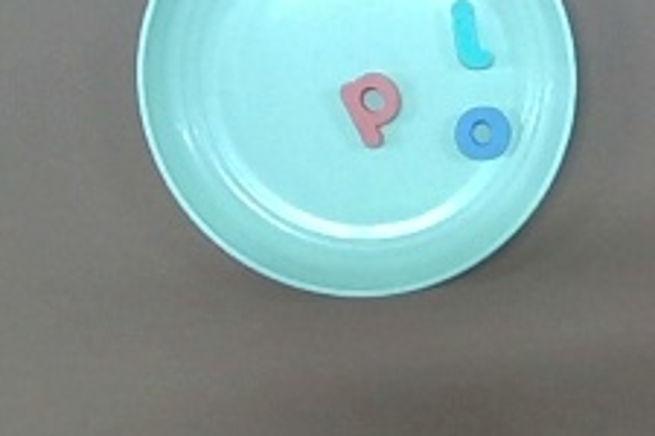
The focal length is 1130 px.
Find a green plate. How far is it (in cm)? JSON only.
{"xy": [237, 167], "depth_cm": 52.8}
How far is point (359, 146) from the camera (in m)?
0.530
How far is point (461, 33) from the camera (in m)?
0.520
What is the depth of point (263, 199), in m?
0.529
